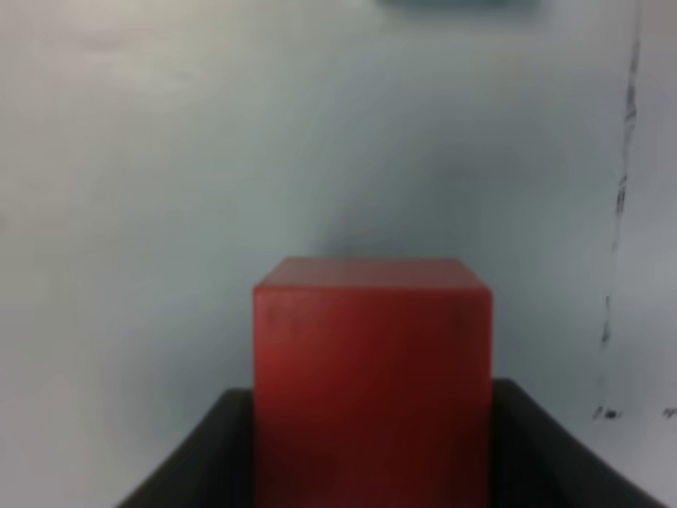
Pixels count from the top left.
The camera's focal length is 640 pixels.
Query: Does the red cube @ (372, 360) fall at a range of less than 7 centimetres from the camera? Return a boolean.
Result: False
Query: does the point at (614, 119) sit further than 10 centimetres away from the lens
Return a boolean.
Result: True
Query: From the camera's point of view, is the point at (340, 423) or the point at (99, 108) farther away?
Result: The point at (99, 108).
Query: Which is farther from the spot the photo was taken from, the point at (550, 110) or the point at (590, 433)?
Result: The point at (550, 110).
Query: i need the depth for the point at (88, 83)
No need to be exact. Write numbers in words.
Result: Sixteen centimetres.
Query: Checking: how far is the point at (507, 28) from my camera right now? No need to be exact. Write numbers in words.
Result: Seventeen centimetres.
